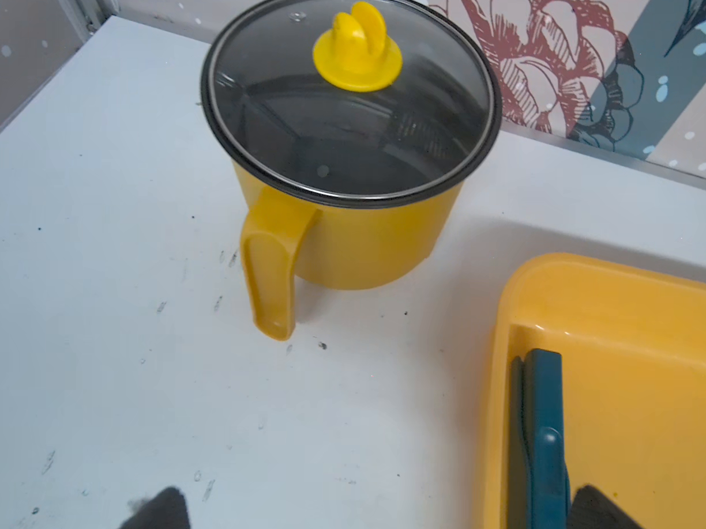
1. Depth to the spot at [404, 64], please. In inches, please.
9.0 inches
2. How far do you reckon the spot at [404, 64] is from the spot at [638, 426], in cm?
27.8 centimetres
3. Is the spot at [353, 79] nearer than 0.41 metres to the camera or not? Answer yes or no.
yes
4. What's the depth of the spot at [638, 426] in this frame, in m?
0.259 metres
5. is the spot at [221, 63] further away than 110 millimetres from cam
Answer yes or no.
yes
